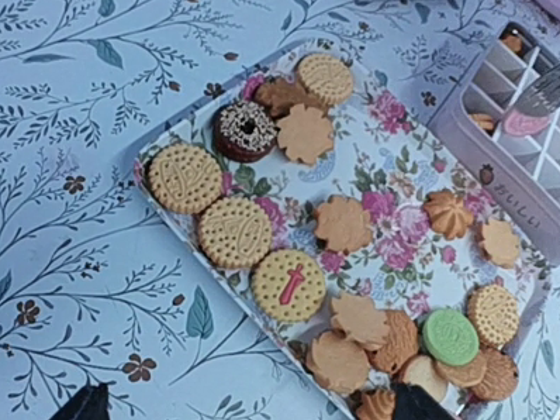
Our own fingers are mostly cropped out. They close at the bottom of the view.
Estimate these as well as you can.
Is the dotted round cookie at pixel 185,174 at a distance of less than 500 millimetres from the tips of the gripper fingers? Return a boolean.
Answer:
True
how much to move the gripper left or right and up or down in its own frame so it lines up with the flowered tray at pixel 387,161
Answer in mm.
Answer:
107 millimetres right; 66 millimetres down
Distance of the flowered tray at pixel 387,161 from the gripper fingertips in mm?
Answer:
About 301 millimetres
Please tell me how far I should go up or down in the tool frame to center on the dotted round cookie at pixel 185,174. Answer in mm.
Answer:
50 millimetres down
